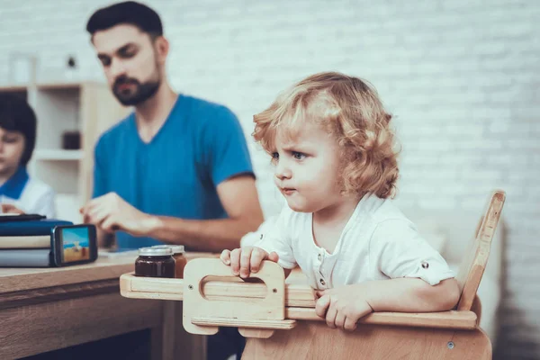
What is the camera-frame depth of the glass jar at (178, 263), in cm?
127.6
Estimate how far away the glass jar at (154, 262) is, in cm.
115.7
